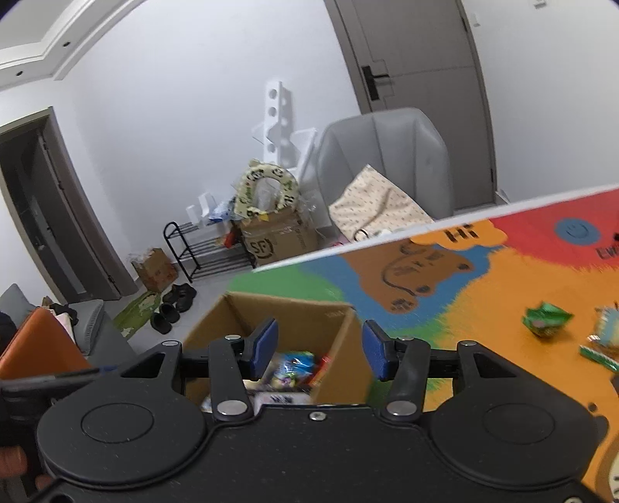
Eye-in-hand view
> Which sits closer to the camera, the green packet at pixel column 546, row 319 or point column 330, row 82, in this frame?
Checking the green packet at pixel column 546, row 319 against point column 330, row 82, the one with less depth is the green packet at pixel column 546, row 319.
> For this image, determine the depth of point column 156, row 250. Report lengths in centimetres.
The z-distance from the camera to point column 156, row 250 is 224 cm.
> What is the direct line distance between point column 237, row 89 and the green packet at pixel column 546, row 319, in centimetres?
Measured in 3D, the distance from point column 237, row 89 to the green packet at pixel column 546, row 319 is 196 cm.
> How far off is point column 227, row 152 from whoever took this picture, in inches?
From the viewpoint of this photo, point column 227, row 152 is 73 in away.
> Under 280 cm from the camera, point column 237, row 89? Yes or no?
Yes
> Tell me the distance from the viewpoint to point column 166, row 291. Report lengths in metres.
Point column 166, row 291 has a depth from the camera of 2.22 m.
